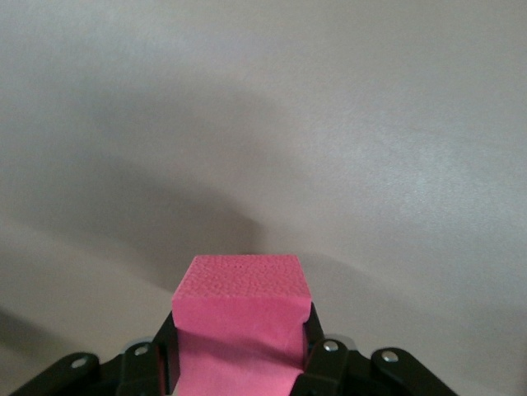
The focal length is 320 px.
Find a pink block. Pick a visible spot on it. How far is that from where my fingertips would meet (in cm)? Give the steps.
Where the fingertips would meet: pixel (244, 315), depth ~ 16.4 cm
Pink block: pixel (240, 307), depth ~ 13.0 cm
Ahead = object depth - fingertip depth = 13.0 - 16.4 = -3.4 cm
Right of the fingertips ~ 0.1 cm
Down from the fingertips ~ -1.6 cm
Total distance = sqrt(ahead**2 + right**2 + down**2) = sqrt((-3.4)**2 + 0.1**2 + (-1.6)**2) = 3.8 cm
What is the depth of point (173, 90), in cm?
21.4
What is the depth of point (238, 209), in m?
0.229
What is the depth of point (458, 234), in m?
0.226
